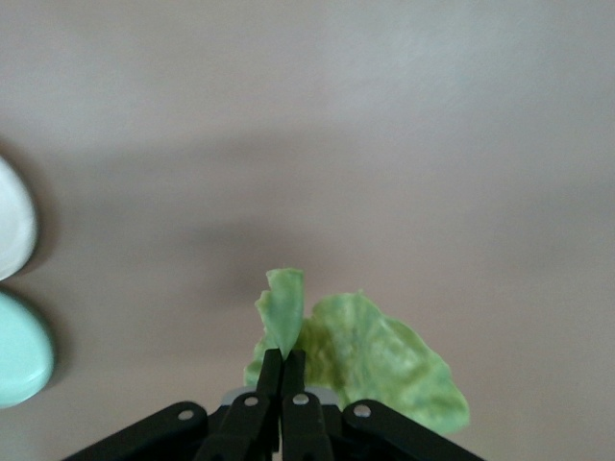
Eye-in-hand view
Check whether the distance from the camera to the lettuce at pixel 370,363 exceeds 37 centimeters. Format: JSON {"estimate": false}
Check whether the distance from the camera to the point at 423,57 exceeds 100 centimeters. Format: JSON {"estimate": false}
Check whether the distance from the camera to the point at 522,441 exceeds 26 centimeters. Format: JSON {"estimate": true}
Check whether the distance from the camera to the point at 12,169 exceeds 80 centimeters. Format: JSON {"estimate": false}
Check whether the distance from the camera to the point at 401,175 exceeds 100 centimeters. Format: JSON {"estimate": false}
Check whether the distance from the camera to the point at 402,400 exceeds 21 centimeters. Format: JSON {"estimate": false}
